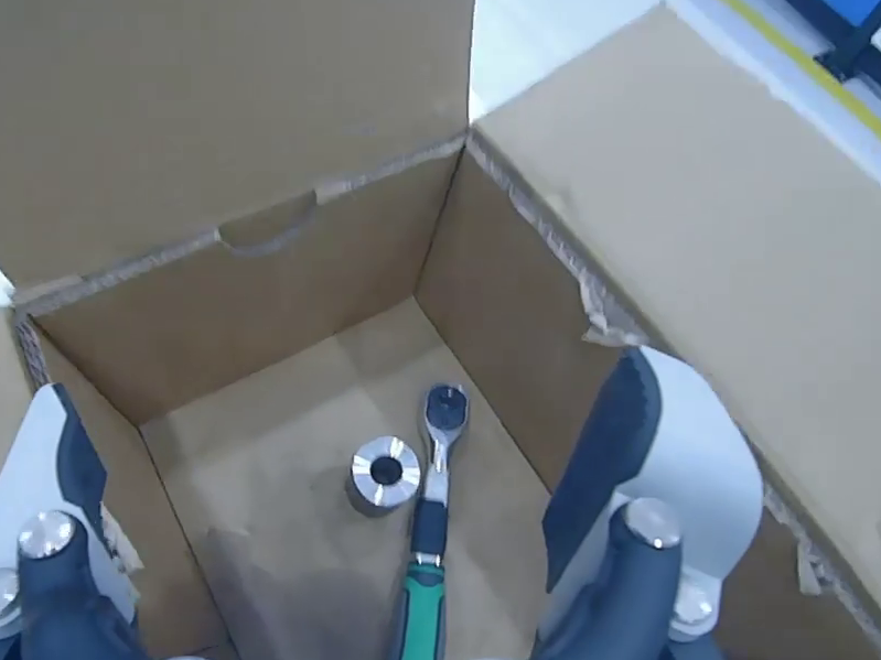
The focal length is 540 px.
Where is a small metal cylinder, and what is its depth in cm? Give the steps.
Pixel: (384, 473)
Edges: (365, 444), (398, 506)
Apparent size = √((398 - 365)² + (506 - 444)²) = 70 px
True size ≈ 3.7 cm
Distance = focal length × true size / apparent size = 540 × 3.7 / 70 = 28.5 cm
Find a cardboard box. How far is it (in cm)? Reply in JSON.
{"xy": [187, 93], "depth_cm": 18.9}
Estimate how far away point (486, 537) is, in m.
0.33
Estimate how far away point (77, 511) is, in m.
0.08
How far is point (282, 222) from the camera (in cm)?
24.6
